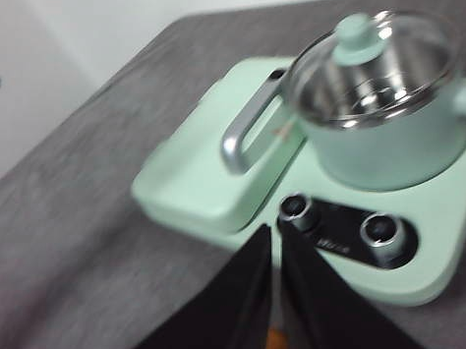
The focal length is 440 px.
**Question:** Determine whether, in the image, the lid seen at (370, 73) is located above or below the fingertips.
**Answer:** Above

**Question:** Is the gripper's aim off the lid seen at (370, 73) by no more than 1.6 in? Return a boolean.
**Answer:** False

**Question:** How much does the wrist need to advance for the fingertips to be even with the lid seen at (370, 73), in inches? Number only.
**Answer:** 12

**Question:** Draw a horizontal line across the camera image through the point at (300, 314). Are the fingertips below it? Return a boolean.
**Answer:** False

